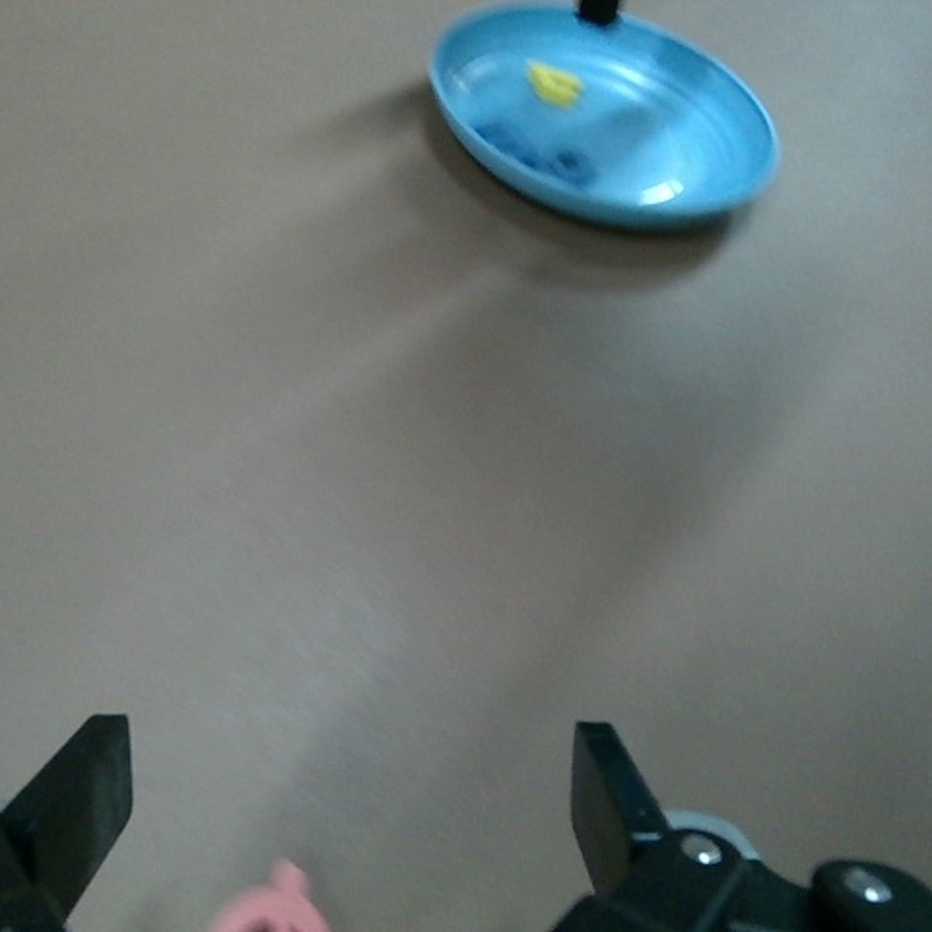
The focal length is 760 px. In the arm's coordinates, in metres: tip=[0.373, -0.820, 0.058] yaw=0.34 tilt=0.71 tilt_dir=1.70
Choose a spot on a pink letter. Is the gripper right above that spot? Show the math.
Pink letter: at (270, 905)
Spot straight below the gripper: (328, 814)
Error right in the picture: about -0.015 m
Error up in the picture: about -0.023 m
Picture right, in the arm's axes = (cos(yaw), sin(yaw)) = (cos(0.34), sin(0.34)) = (0.943, 0.333)
Picture up, in the arm's axes = (-sin(yaw), cos(yaw)) = (-0.333, 0.943)
Move = error right * picture right + error up * picture up = -0.015 * (0.943, 0.333) + (-0.023) * (-0.333, 0.943) = (-0.006, -0.027) m
Goal = tip + move = (0.373, -0.820) + (-0.006, -0.027) = (0.367, -0.847) m
Distance to move = sqrt((-0.006)^2 + (-0.027)^2) = 0.028 m
Lined up (within 0.02 m)? 0.028 >= 0.02, so no
